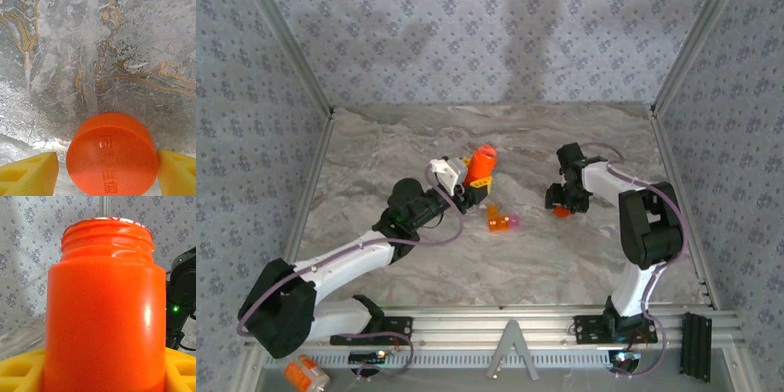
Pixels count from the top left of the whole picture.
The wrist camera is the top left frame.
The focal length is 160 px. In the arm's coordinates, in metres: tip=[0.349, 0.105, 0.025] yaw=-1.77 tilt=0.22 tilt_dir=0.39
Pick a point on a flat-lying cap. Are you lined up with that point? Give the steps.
Flat-lying cap: at (112, 157)
Where the gripper would land: (106, 158)
Error right in the picture ~ 0.004 m
Error up in the picture ~ 0.007 m
Picture right, in the arm's axes = (cos(yaw), sin(yaw)) = (cos(-1.77), sin(-1.77)) = (-0.198, -0.980)
Picture up, in the arm's axes = (-sin(yaw), cos(yaw)) = (0.980, -0.198)
Move = error right * picture right + error up * picture up = 0.004 * (-0.198, -0.980) + 0.007 * (0.980, -0.198) = (0.006, -0.005) m
New position = tip + move = (0.349, 0.105) + (0.006, -0.005) = (0.355, 0.100) m
Distance to move = sqrt(0.006**2 + (-0.005)**2) = 0.008 m
Lined up (within 0.02 m)? 0.008 < 0.02, so yes
